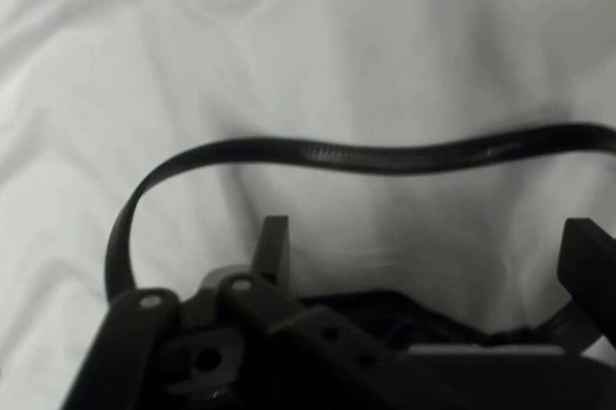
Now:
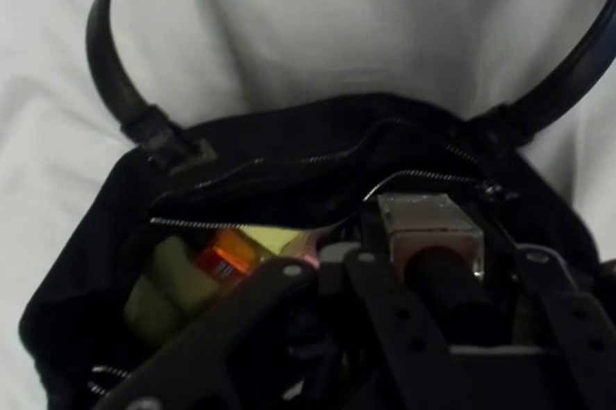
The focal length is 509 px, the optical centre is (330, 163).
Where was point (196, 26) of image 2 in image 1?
[223, 212]
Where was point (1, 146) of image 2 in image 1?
[30, 324]
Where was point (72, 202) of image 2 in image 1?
hidden
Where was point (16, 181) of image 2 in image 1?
[40, 360]
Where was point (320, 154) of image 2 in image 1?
hidden
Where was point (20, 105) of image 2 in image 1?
[53, 285]
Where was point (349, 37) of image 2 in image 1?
[372, 223]
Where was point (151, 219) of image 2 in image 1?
out of view
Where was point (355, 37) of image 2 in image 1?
[377, 223]
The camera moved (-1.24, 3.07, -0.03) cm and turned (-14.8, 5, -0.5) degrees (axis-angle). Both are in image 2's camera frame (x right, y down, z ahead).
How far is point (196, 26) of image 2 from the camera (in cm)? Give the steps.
Match in image 1: (223, 212)
Lens distortion: small
With the camera's turn undone = (223, 212) rotated by (14.8, -5, 0.5) degrees = (174, 78)
Shift in y = 78 - 26 = 52 px
Pixels from centre = 78 - 163 = -85 px
Depth = (focal length × move down - pixels from centre × move ahead) / shift = (509 × 3.07 - (-85) × (-0.03)) / 52 = (1562.63 - 2.55) / 52 = 1560.08 / 52 = 30.0 cm
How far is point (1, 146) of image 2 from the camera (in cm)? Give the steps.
Match in image 1: (30, 324)
Lens distortion: small
With the camera's turn undone = (30, 324) rotated by (14.8, -5, 0.5) degrees = (-18, 190)
Shift in y = 190 - 146 = 44 px
Pixels from centre = 190 - 163 = 27 px
Depth = (focal length × move down - pixels from centre × move ahead) / shift = (509 × 3.07 - 27 × (-0.03)) / 44 = (1562.63 - (-0.81)) / 44 = 1563.44 / 44 = 35.5 cm
